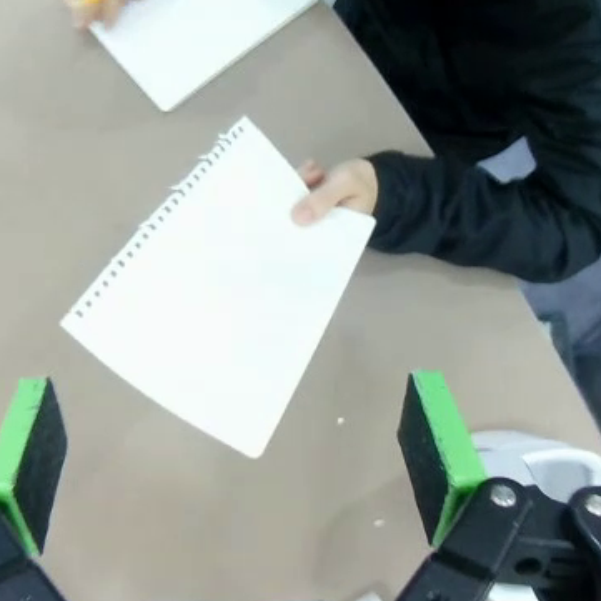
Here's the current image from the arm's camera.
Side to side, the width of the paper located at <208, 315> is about 13.6cm.
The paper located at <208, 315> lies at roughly 37.0cm from the camera.
